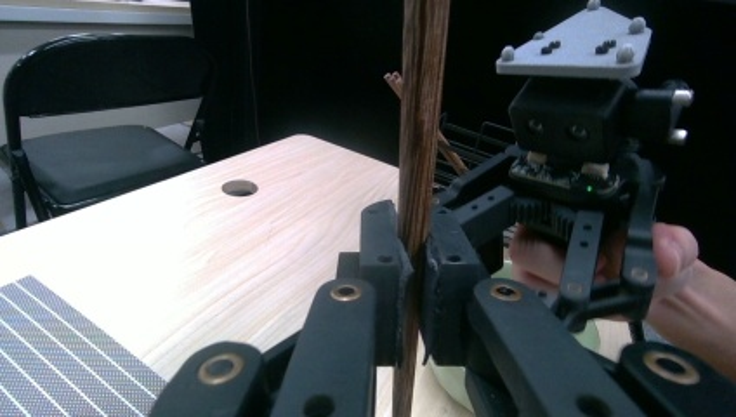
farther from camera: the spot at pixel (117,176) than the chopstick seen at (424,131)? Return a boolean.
true
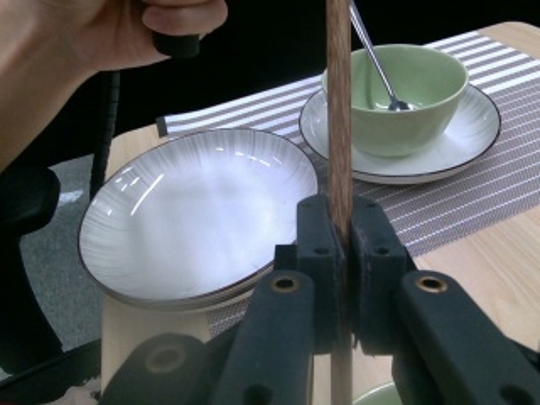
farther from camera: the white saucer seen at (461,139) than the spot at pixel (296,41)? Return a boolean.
false
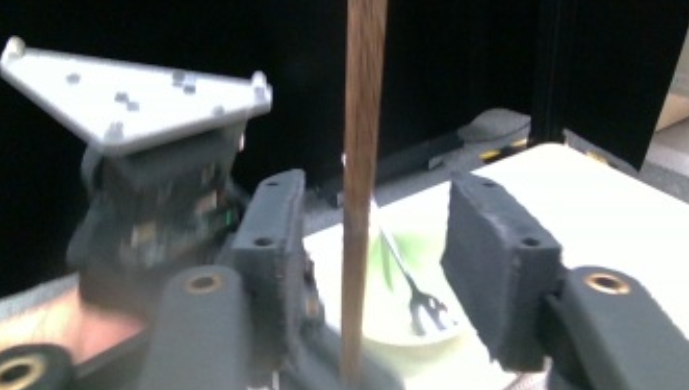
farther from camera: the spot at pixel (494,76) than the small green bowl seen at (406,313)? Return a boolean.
true
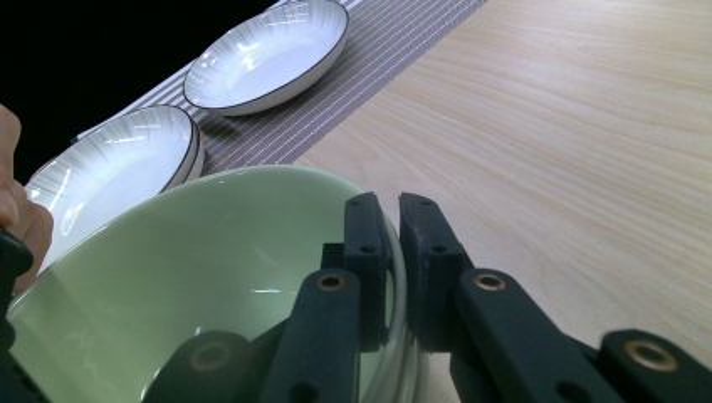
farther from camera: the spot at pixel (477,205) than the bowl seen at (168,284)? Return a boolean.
true
